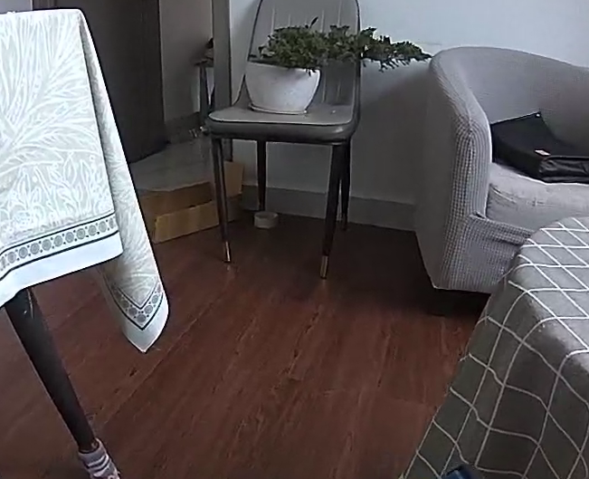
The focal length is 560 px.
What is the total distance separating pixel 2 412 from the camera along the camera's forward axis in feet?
3.159

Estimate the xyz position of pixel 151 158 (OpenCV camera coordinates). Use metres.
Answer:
(-0.749, -0.444, 2.877)

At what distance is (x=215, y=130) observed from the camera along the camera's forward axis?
152.9 centimetres

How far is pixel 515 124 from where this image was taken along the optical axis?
61.89 inches

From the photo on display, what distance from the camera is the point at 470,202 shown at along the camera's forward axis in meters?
1.218

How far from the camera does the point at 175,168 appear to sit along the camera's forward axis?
2661 millimetres

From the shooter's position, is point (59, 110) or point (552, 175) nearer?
point (59, 110)

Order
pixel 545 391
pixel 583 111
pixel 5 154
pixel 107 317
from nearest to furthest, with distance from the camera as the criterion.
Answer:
1. pixel 545 391
2. pixel 5 154
3. pixel 107 317
4. pixel 583 111

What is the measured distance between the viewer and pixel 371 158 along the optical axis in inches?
74.19

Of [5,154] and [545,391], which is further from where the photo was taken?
[5,154]

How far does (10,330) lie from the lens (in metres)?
1.253

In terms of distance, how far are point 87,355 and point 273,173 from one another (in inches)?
41.32

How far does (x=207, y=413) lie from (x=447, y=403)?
686 mm

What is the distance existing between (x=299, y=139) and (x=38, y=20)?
1035 millimetres

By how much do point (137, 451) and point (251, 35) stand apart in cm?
140.7

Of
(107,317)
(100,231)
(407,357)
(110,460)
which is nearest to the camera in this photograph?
(100,231)

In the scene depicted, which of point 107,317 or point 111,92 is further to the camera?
point 111,92

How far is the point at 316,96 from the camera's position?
1753 millimetres

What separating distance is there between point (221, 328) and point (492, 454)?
1.017 meters

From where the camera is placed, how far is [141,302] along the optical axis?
0.681 metres

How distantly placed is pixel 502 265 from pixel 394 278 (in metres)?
0.402

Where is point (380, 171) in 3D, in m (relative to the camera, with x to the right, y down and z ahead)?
(0.297, -0.235, 1.895)

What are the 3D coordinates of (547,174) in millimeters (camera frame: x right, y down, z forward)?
(661, -182, 1338)
